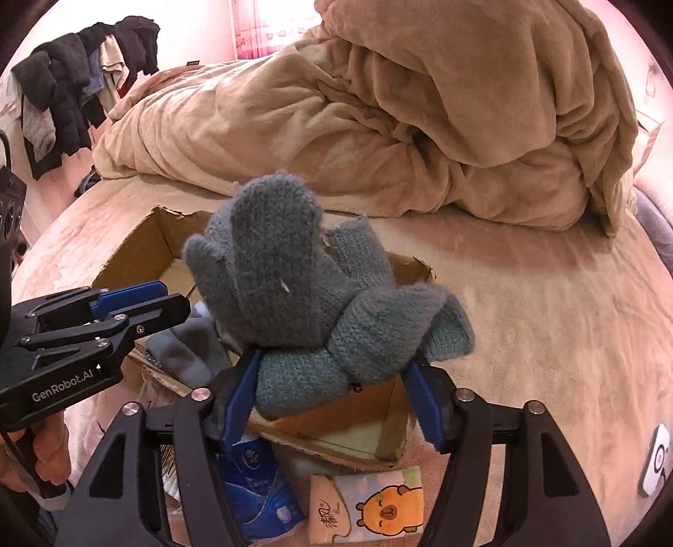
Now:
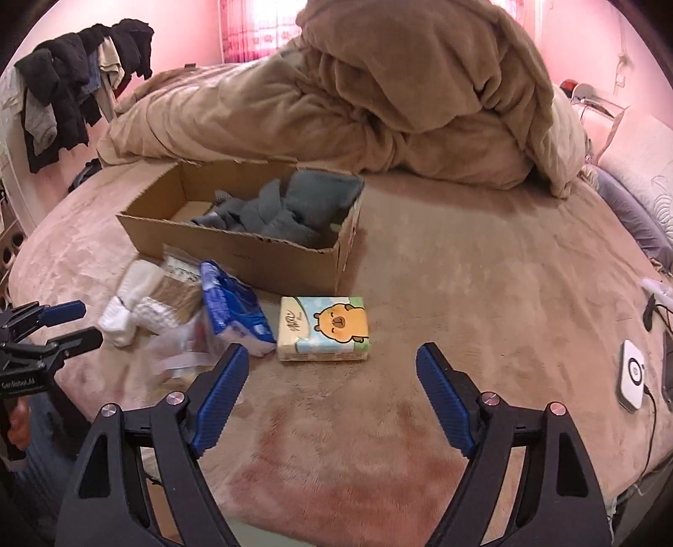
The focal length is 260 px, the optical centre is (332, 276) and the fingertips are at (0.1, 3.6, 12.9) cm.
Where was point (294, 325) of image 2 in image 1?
[330, 520]
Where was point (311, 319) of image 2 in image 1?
[353, 512]
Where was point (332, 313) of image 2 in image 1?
[380, 501]
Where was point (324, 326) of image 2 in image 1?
[369, 519]
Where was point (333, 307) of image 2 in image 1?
[382, 493]
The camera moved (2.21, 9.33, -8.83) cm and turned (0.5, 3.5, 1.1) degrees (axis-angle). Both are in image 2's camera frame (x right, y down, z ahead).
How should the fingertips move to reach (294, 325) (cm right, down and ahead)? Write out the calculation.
Match in image 1: (330, 520)
Lens distortion: too large to triangulate
Depth by eye ≈ 17.7 cm
Right of the camera = (x - centre x) · depth / focal length = (294 - 332) · 17.7 / 260 = -2.6 cm
Down from the camera = (y - centre y) · depth / focal length = (325 - 276) · 17.7 / 260 = 3.3 cm
From the fingertips = (right, down, depth) - fingertips = (-2.6, 3.3, 17.7) - (0.1, 3.6, 12.9) = (-2.7, -0.3, 4.8) cm
If I closed now, would that point be between the fingertips? no
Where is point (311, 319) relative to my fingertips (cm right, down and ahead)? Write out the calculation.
Match in image 1: (353, 512)
Lens distortion: too large to triangulate
Depth by eye ≈ 18.1 cm
Right of the camera = (x - centre x) · depth / focal length = (311 - 332) · 18.1 / 260 = -1.5 cm
Down from the camera = (y - centre y) · depth / focal length = (319 - 276) · 18.1 / 260 = 3.0 cm
From the fingertips = (right, down, depth) - fingertips = (-1.5, 3.0, 18.1) - (0.1, 3.6, 12.9) = (-1.6, -0.6, 5.2) cm
If I closed now, would that point be between the fingertips? no
